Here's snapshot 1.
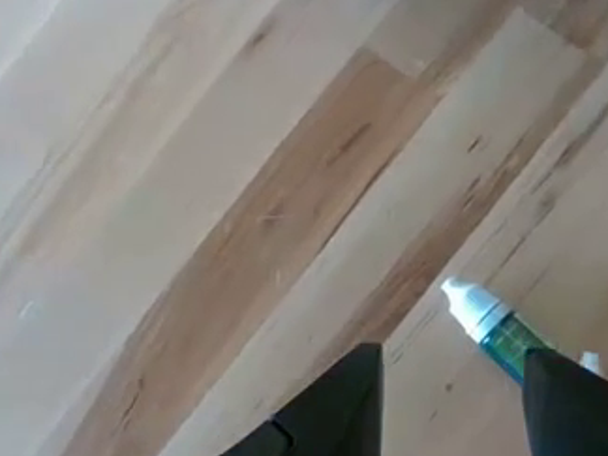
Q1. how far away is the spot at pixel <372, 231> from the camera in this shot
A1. Around 249 millimetres.

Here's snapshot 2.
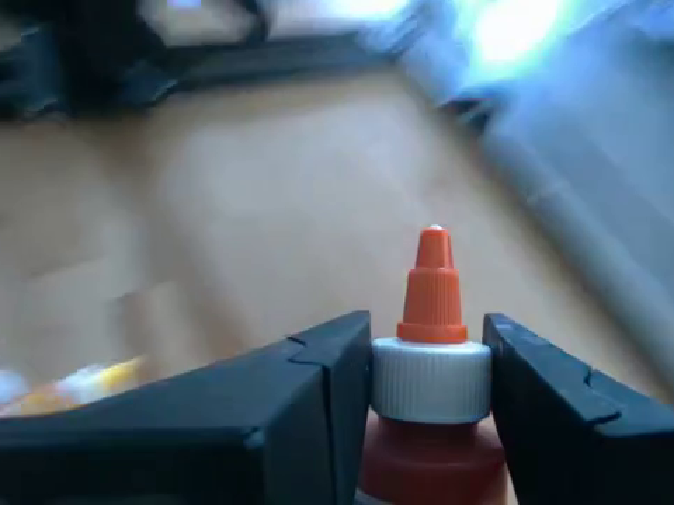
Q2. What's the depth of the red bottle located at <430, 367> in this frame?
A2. Around 86 millimetres.

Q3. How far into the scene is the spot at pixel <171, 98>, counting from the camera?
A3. Around 513 millimetres.

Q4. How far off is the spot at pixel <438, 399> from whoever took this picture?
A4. Around 85 millimetres.

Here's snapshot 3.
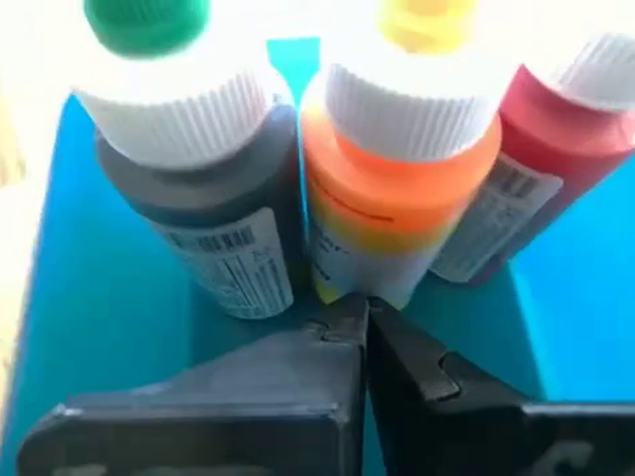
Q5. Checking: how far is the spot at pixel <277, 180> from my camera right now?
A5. Around 76 millimetres.

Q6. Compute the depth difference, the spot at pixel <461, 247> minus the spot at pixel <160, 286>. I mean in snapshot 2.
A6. Around 74 millimetres.

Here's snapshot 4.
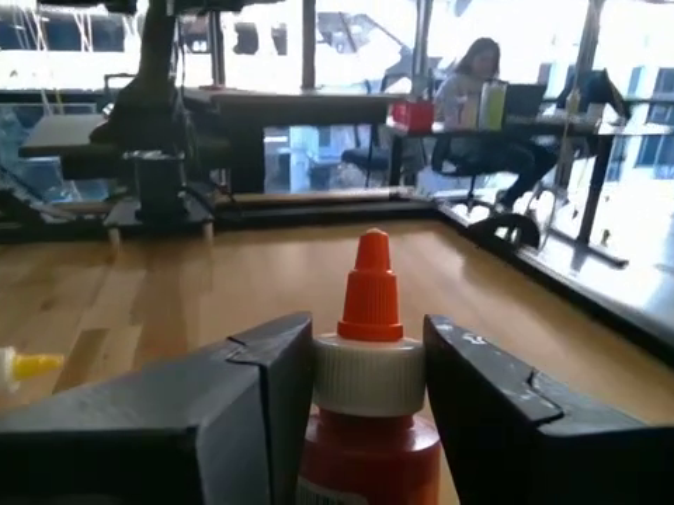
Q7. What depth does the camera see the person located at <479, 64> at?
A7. Around 2787 millimetres.

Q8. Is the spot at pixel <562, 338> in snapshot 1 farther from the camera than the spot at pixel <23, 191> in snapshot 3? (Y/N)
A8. Y.

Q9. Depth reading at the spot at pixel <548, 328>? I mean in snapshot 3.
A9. Around 141 millimetres.

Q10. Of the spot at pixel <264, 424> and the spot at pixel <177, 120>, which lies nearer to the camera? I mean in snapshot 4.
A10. The spot at pixel <264, 424>.

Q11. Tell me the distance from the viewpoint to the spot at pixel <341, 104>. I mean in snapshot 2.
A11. Around 558 millimetres.

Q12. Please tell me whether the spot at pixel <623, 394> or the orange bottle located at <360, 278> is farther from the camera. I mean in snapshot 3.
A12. The spot at pixel <623, 394>.

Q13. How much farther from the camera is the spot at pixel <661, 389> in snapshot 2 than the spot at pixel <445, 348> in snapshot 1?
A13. 167 millimetres.

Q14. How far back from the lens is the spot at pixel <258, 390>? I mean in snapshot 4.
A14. Around 62 millimetres.

